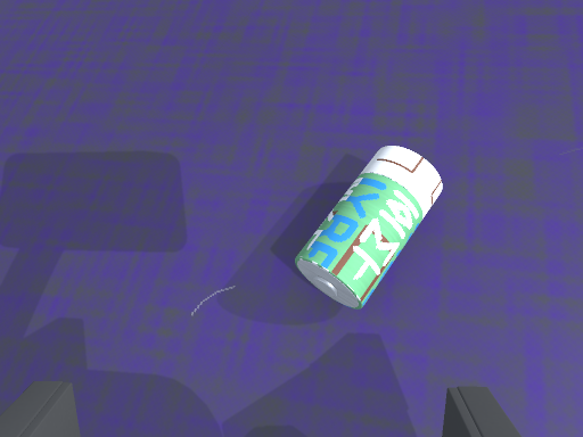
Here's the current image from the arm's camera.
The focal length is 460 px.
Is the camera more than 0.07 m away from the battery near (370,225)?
Yes.
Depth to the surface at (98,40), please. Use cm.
That's 24.9 cm.
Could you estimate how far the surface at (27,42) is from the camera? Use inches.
Roughly 10.2 in from the viewpoint.
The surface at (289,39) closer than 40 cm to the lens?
Yes.
